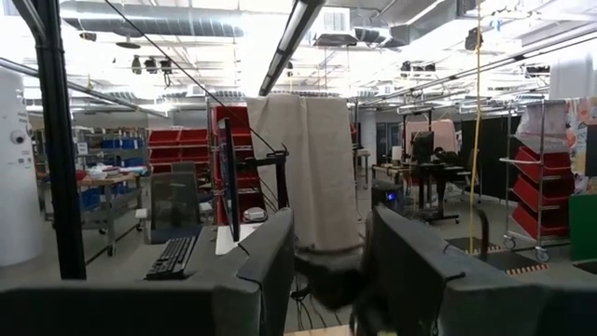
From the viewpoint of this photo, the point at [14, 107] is 338 cm away.
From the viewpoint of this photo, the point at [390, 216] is 9 cm away.
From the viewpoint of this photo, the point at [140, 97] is 492 cm away.
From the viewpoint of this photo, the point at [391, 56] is 533 cm away.
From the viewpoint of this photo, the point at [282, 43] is 311 cm away.
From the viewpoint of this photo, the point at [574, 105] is 321 cm away.
